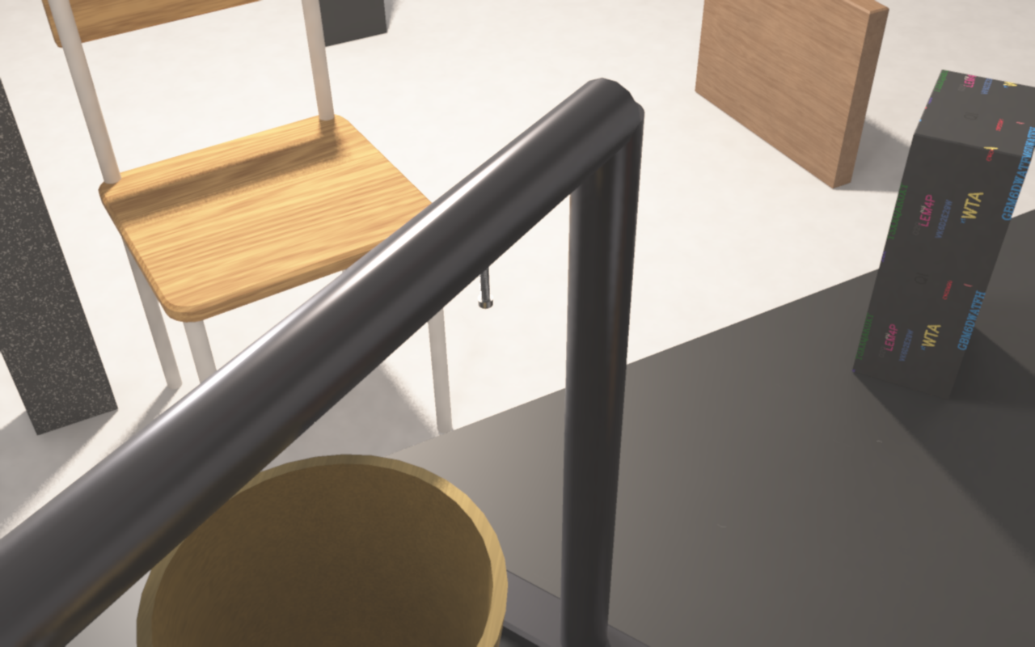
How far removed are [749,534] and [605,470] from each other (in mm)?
194

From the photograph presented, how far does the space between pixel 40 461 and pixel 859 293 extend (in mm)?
1577

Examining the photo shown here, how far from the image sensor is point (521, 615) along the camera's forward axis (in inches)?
21.24

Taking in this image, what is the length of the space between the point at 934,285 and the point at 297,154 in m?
1.33

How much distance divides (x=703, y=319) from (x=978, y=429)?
149.3 cm

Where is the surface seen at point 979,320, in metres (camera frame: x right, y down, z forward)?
(0.322, -0.002, 0.733)

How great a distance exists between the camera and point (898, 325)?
0.66 m

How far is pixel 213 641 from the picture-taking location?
0.24m

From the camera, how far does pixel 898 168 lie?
2.58 m

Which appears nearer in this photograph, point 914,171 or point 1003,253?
point 914,171

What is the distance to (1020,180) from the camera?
0.57m

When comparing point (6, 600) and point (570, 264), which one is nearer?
point (6, 600)

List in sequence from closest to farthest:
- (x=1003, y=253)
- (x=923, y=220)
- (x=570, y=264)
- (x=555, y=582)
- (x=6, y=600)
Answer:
(x=6, y=600), (x=570, y=264), (x=555, y=582), (x=923, y=220), (x=1003, y=253)

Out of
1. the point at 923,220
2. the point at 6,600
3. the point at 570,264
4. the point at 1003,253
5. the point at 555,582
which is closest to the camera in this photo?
the point at 6,600

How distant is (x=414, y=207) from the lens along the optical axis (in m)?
1.64

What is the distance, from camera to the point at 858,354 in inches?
26.91

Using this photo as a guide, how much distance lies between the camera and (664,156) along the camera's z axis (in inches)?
103.65

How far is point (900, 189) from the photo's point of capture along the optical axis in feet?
1.98

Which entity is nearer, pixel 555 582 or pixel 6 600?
pixel 6 600

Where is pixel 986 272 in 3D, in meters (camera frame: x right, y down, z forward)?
(0.271, -0.029, 0.608)

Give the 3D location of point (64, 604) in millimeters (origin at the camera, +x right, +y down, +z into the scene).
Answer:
(-83, 51, 192)

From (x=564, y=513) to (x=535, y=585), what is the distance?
109 mm

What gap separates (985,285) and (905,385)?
0.09 m
